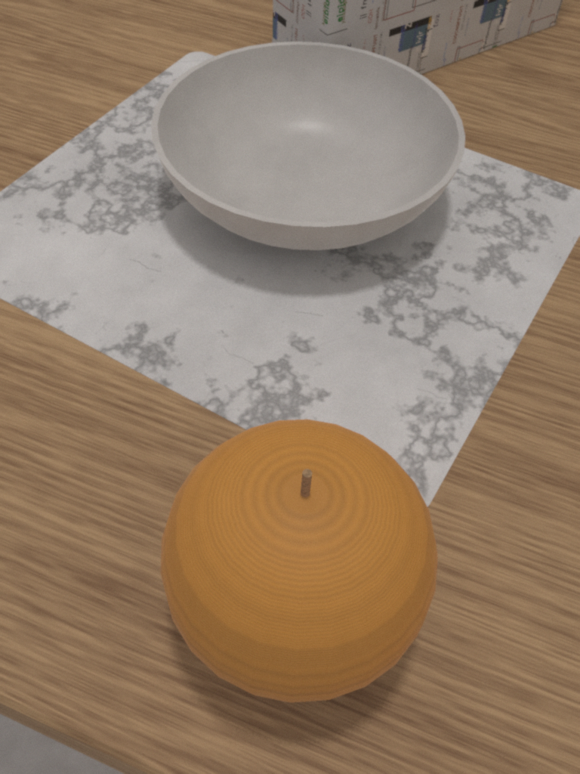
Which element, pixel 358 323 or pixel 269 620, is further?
pixel 358 323

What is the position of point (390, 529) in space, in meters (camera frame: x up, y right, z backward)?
(-0.038, 0.027, -0.200)

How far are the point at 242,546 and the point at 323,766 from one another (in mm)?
85

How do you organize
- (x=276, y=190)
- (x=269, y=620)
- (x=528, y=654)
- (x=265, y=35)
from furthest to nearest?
(x=265, y=35), (x=276, y=190), (x=528, y=654), (x=269, y=620)

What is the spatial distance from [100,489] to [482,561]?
142mm

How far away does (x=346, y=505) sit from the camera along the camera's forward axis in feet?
0.651

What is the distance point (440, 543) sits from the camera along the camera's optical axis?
0.275m

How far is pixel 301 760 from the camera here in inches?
9.04

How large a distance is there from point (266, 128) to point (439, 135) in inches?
3.73

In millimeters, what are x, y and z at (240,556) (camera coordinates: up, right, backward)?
(-43, -13, -193)

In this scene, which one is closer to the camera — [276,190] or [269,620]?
[269,620]

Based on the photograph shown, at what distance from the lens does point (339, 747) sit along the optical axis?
0.232 meters

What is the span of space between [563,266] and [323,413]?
0.149 meters

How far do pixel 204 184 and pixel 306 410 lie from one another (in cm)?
13.9

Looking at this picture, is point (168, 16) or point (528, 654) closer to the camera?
point (528, 654)

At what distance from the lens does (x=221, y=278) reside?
1.157ft

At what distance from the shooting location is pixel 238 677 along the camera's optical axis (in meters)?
0.203

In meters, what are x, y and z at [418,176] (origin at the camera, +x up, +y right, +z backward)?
(0.106, 0.064, -0.379)

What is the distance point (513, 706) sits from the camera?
0.792 feet

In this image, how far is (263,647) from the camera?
0.192 m

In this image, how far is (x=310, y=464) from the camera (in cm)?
20.5

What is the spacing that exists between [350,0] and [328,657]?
1.109 feet

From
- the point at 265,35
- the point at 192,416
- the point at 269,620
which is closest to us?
the point at 269,620
